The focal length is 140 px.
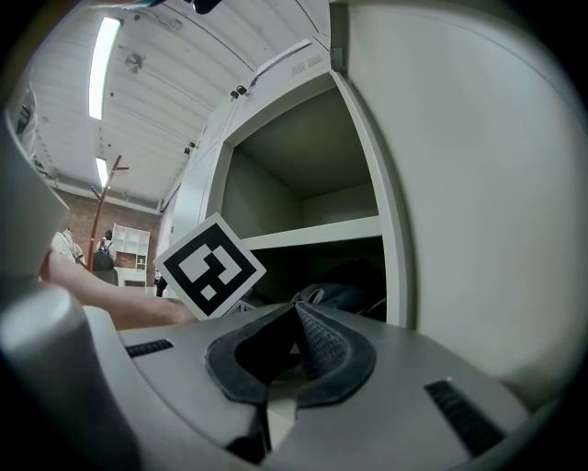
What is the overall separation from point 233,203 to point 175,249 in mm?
224

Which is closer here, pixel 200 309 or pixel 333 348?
pixel 333 348

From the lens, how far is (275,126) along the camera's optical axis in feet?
0.803

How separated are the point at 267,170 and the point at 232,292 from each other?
38.1 centimetres

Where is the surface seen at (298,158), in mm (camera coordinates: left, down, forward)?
(-7, -205, 350)

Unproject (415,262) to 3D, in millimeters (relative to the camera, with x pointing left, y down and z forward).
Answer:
(-69, 16, 65)

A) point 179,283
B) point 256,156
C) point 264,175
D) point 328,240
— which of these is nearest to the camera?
point 179,283

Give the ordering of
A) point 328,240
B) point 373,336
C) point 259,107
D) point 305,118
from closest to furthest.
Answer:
point 373,336 → point 328,240 → point 259,107 → point 305,118

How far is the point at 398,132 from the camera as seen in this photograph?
0.068 metres

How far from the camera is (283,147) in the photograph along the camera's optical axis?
1.012 feet

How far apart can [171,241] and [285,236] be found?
15.13 inches

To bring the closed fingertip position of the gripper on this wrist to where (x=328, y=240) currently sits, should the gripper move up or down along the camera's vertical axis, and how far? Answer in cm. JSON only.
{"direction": "up", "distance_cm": 4.6}

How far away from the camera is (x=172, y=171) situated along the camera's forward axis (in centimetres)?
213.0

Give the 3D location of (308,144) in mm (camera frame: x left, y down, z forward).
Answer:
(-30, -215, 301)

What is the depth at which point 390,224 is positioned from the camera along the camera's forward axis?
0.068m

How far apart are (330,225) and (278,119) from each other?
0.241 meters

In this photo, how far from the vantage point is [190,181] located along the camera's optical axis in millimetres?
329

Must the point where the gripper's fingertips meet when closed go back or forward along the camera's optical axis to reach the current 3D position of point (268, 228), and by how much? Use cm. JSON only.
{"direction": "forward", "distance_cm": 28.1}

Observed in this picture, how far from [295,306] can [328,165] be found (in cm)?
38.9

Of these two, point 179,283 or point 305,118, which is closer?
point 179,283

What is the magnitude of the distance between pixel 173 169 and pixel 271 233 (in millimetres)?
3191

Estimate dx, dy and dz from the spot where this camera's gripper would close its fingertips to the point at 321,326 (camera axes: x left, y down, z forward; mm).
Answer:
(-22, 2, -33)

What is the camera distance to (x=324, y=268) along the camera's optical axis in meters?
0.490

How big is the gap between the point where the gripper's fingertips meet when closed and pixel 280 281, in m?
0.298

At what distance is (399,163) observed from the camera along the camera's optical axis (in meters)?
0.075

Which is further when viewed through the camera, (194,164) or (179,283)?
(194,164)

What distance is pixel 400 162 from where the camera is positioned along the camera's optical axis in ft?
0.242
